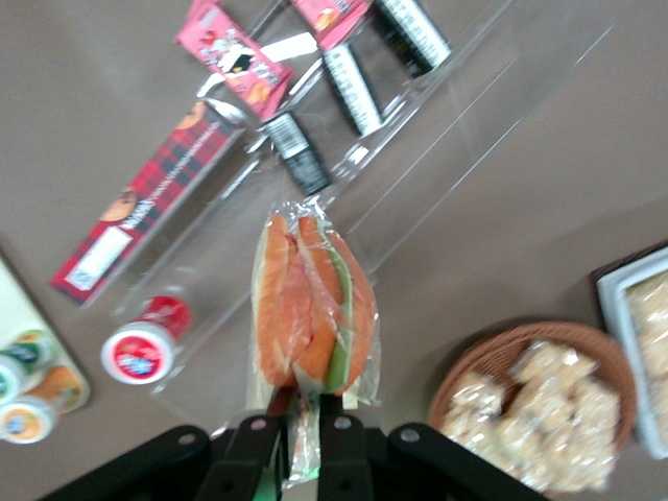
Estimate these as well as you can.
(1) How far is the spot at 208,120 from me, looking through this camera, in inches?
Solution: 14.0 in or so.
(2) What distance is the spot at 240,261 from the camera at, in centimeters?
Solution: Approximately 50.5 cm.
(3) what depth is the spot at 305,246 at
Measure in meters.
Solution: 0.190 m from the camera.
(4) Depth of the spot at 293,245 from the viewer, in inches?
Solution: Its depth is about 7.6 in.
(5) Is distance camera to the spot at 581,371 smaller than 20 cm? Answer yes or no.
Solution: No.
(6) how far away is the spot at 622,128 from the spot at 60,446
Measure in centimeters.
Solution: I get 86.9 cm.
